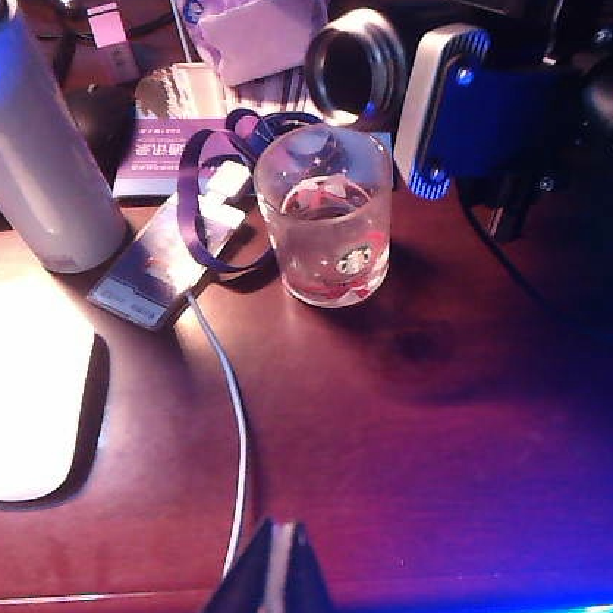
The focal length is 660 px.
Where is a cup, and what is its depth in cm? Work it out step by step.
Location: (321, 175)
Opposite edges: (263, 215), (389, 215)
Span in pixels = 389 - 263 = 126 px
Physical span: about 7.2 cm
Distance from the camera = focal length * physical span / span in pixels = 660 * 7.2 / 126 = 37.7 cm
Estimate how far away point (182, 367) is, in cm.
40.9
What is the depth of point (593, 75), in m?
0.315
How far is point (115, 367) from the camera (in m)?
0.411
